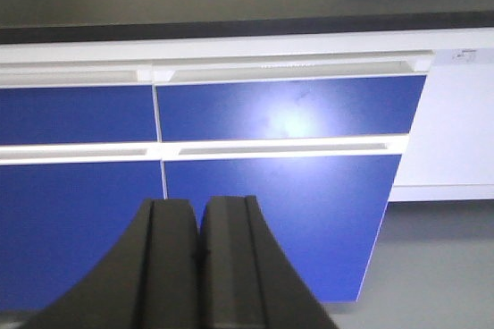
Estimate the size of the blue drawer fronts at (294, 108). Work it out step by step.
Physical span ≈ 36.7 cm
Edge pixels: (162, 114), (416, 104)
Span in the image = sqrt((416 - 162)^2 + (114 - 104)^2) = 254 px
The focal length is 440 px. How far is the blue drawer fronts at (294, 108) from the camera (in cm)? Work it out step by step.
Distance from the camera = focal length * physical span / span in the image = 440 * 36.7 / 254 = 63.6 cm
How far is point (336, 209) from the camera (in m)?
0.760
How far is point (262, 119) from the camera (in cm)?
64.7
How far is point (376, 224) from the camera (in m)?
0.791
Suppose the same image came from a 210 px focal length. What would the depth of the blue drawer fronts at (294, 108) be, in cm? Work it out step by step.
Distance from the camera = focal length * physical span / span in the image = 210 * 36.7 / 254 = 30.3 cm
